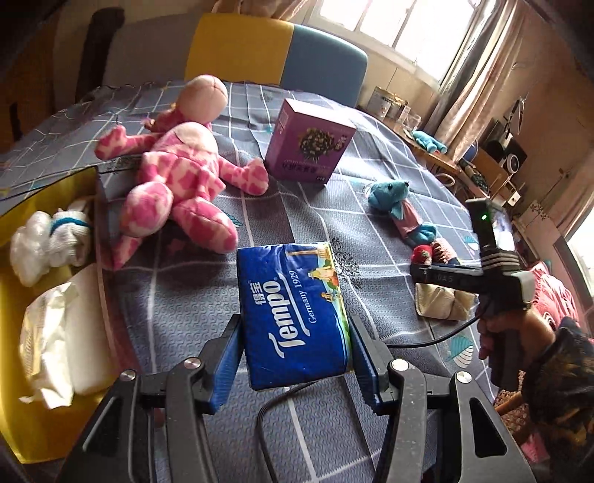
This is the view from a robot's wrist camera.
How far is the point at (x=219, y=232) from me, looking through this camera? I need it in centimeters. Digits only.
18.7
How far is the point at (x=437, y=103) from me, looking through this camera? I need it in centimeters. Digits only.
115.2
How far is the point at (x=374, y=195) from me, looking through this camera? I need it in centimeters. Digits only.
36.4
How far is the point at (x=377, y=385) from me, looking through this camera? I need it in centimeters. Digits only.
6.7
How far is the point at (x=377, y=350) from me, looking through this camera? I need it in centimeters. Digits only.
8.4
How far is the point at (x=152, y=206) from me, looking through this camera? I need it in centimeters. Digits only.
13.5
